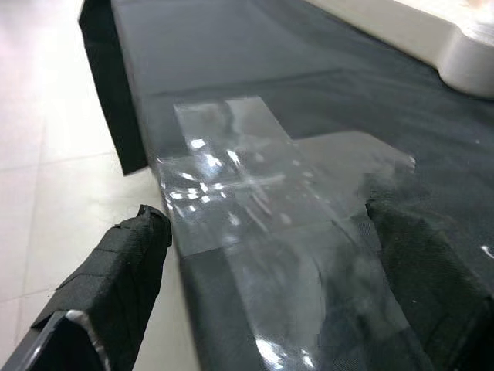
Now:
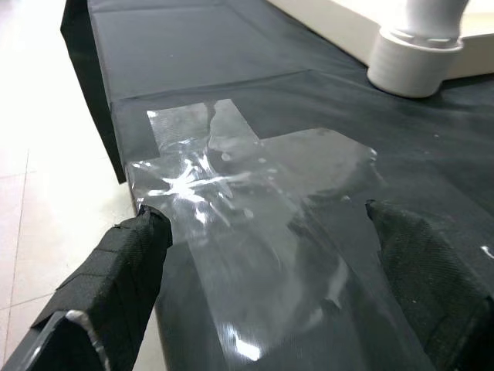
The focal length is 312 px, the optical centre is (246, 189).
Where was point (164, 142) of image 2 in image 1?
[193, 140]
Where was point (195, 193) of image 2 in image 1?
[228, 195]
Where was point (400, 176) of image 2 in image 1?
[445, 185]
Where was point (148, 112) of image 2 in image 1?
[177, 108]
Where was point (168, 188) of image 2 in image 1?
[200, 189]
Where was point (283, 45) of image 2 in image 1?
[312, 44]
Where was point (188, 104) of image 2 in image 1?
[217, 101]
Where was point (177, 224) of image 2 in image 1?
[210, 227]
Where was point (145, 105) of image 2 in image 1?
[173, 101]
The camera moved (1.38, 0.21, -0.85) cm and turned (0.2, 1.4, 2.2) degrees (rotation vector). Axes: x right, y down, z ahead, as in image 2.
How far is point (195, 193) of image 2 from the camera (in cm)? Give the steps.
In image 1: (228, 195)
Lens distortion: small
Without the rotation = (228, 195) rotated by (-0.2, -1.4, -2.2) degrees = (221, 197)
Parallax in x = 221 - 195 = 26 px
Pixels from centre = 221 - 246 = -25 px
Depth = (focal length * move right - pixels from centre * move ahead) / parallax = (312 * 1.38 - (-25) * (-0.85)) / 26 = (430.56 - 21.25) / 26 = 409.31 / 26 = 15.7 cm
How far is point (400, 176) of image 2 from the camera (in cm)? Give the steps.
In image 1: (445, 185)
Lens distortion: small
Without the rotation = (445, 185) rotated by (-0.2, -1.4, -2.2) degrees = (434, 179)
Parallax in x = 434 - 400 = 34 px
Pixels from centre = 434 - 246 = 188 px
Depth = (focal length * move right - pixels from centre * move ahead) / parallax = (312 * 1.38 - 188 * (-0.85)) / 34 = (430.56 - (-159.8)) / 34 = 590.36 / 34 = 17.4 cm
